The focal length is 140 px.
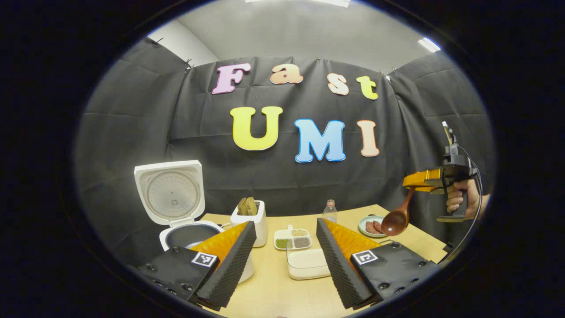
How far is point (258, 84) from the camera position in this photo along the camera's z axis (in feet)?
2.916

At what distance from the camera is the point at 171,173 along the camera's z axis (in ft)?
1.177

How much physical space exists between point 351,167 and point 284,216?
620 millimetres

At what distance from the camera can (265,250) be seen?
0.504 meters

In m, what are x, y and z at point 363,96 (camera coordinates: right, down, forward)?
(0.634, -0.584, 0.870)

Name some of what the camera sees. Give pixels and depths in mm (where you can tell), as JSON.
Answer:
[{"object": "plate", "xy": [363, 226], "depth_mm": 586}, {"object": "wooden spoon", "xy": [396, 221]}, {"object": "small bottle", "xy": [329, 211], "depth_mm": 539}, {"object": "white rice cooker", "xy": [185, 229], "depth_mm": 380}, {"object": "white toaster", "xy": [253, 218]}]

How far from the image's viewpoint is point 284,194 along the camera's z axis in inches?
36.68

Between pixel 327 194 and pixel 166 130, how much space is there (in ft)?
4.312

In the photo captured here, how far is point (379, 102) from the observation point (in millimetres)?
830

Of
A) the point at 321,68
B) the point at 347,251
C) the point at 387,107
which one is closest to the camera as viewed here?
the point at 347,251

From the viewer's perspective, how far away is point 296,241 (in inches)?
20.54

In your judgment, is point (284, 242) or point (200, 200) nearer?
point (200, 200)

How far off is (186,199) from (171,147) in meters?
0.687

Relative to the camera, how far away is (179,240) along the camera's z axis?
332 mm

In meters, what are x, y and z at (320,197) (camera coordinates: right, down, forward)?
(0.263, 0.292, 0.950)

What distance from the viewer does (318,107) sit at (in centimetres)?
91.7

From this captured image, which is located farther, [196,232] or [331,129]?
[331,129]

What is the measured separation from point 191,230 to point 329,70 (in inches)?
58.71
